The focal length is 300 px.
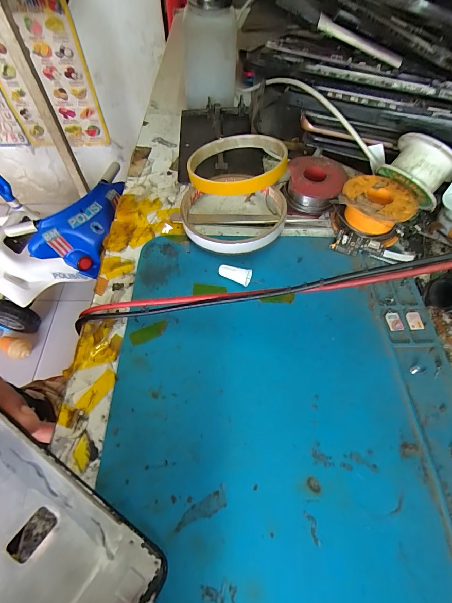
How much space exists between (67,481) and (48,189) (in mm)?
1851

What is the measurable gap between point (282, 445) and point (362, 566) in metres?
0.057

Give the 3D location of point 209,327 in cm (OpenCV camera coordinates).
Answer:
(-1.1, 1.6, 19.1)

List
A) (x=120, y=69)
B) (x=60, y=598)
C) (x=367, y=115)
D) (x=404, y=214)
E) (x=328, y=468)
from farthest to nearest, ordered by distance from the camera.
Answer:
(x=120, y=69), (x=367, y=115), (x=404, y=214), (x=328, y=468), (x=60, y=598)

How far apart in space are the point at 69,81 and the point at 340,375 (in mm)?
1543

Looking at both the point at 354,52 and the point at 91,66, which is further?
the point at 91,66

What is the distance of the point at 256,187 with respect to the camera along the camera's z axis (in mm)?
227

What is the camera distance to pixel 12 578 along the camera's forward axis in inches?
4.60

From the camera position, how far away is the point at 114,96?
125.8 centimetres

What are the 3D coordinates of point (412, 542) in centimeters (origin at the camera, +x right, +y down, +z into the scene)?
(8.4, 10.9, 13.7)

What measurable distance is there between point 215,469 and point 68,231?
850mm

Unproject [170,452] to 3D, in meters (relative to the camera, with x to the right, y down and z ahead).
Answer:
(-0.029, 0.077, 0.154)

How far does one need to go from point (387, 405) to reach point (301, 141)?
9.13 inches

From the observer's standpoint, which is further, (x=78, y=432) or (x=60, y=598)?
(x=78, y=432)

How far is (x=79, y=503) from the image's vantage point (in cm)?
13.1

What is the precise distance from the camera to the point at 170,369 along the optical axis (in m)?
0.177

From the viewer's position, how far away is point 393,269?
0.145m

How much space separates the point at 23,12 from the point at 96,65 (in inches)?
9.54

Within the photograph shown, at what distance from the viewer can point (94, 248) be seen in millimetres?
857

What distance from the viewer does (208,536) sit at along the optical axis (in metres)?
0.137

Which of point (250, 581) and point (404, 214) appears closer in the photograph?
point (250, 581)

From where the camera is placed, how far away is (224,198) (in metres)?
0.259

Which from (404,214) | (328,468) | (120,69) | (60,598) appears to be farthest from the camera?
(120,69)
